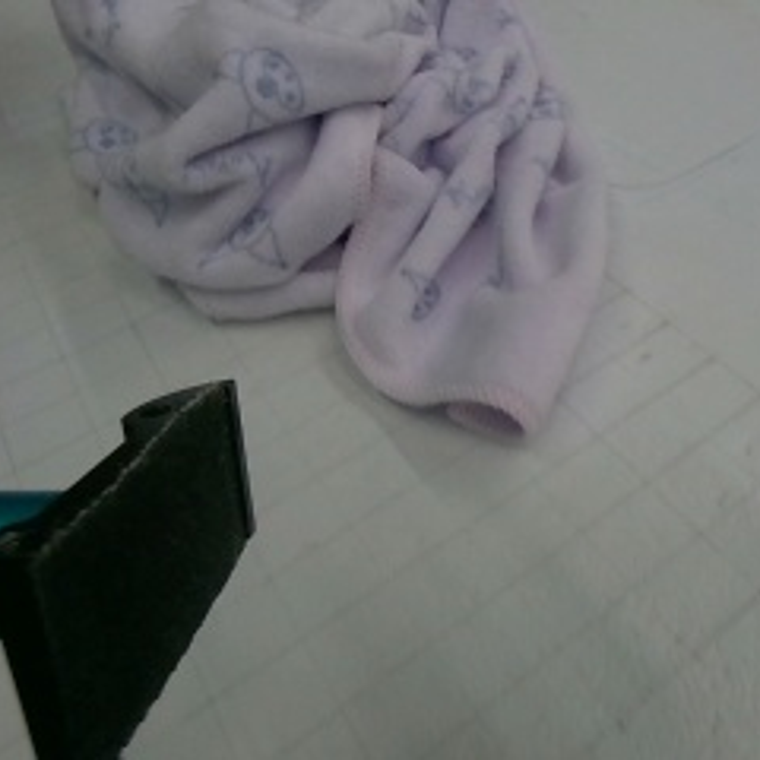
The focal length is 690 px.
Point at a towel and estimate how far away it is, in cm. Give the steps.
Location: (330, 150)
Edge pixels: (102, 218), (603, 218)
Size in the image = 603 - 102 = 501 px
Physical size ≈ 16.9 cm
Distance = focal length · physical size / size in the image = 690 · 16.9 / 501 = 23.3 cm
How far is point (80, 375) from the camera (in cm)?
22.1
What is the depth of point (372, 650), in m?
0.158
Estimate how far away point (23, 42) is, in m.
0.399
